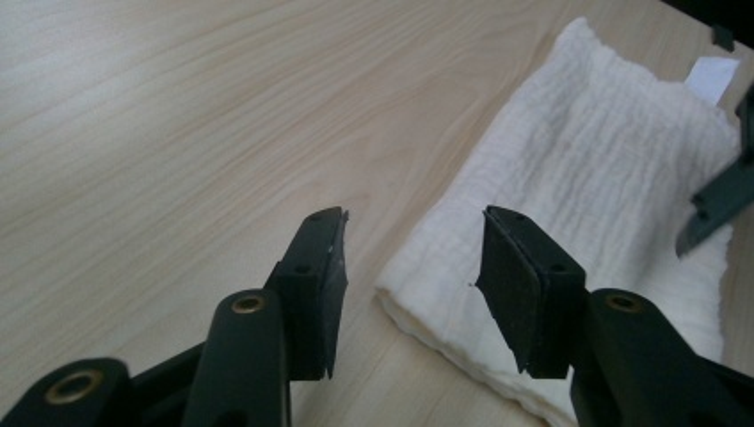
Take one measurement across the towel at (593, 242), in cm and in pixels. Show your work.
Real size: about 14.0 cm
Edge pixels: (469, 157), (719, 328)
Size in pixels = sqrt((719 - 469)^2 + (328 - 157)^2) = 303 px
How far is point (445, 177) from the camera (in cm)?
20.1
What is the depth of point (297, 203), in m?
0.172
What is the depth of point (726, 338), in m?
0.185
